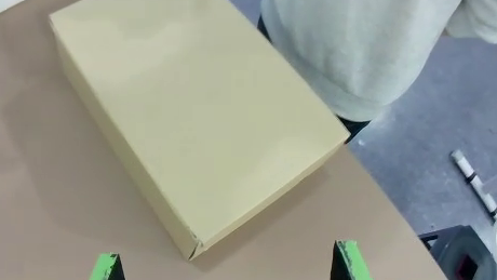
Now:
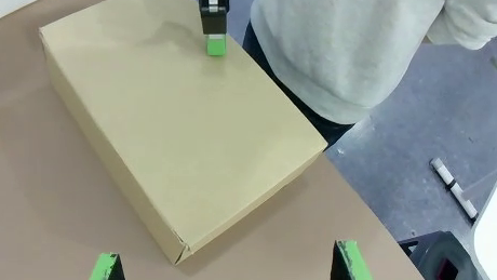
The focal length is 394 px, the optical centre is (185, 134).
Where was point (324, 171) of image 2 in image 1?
[346, 162]
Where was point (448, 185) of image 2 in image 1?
[468, 178]
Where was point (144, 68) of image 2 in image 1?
[157, 55]
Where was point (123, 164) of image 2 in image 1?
[135, 156]
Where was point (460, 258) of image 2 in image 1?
[480, 254]
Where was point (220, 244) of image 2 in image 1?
[237, 239]
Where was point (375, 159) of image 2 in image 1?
[395, 150]
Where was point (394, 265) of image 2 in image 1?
[413, 260]
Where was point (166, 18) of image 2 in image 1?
[181, 4]
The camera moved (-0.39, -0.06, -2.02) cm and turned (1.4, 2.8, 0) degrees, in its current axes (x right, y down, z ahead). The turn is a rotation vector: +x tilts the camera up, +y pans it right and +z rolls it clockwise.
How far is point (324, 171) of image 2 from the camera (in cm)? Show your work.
Same point in image 1: (346, 162)
Lens distortion: too large to triangulate
Depth ≈ 51.7 cm
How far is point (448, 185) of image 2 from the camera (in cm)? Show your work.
Same point in image 1: (468, 178)
Lens distortion: too large to triangulate
Depth ≈ 144.2 cm
